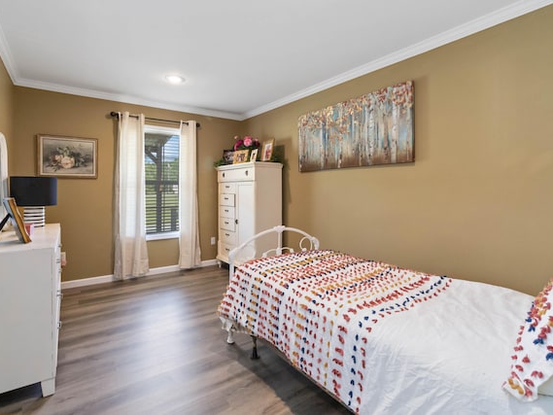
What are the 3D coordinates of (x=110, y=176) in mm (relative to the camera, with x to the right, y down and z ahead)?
(-2222, -416, 3975)

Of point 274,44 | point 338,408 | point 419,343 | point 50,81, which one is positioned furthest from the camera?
point 50,81

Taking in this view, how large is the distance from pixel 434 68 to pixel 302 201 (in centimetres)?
204

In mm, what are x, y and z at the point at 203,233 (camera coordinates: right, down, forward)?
(-1166, 418, 4760)

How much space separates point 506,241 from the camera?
216 centimetres

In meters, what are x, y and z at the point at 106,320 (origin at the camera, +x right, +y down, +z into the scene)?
(-1.64, 1.09, 2.86)

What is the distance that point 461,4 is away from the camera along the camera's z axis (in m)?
2.06

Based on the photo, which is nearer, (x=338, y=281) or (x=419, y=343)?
(x=419, y=343)

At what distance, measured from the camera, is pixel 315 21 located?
2.26 meters

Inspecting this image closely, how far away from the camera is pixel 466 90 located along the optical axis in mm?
2336

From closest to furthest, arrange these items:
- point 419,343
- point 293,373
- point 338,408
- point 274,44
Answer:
point 419,343 < point 338,408 < point 293,373 < point 274,44

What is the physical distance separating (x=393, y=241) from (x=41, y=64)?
3.90 metres

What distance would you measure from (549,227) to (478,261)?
50cm

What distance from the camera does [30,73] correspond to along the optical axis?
10.5ft

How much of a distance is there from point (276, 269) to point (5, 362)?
1.70 metres

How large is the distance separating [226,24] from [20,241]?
2134 mm

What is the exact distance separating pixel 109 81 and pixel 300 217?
2.80 m

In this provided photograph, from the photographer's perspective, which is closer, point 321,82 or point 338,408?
point 338,408

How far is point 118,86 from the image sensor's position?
362cm

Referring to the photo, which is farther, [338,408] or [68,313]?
[68,313]

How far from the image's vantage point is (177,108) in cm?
442

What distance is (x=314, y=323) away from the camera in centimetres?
160

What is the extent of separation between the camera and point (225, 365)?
2137mm
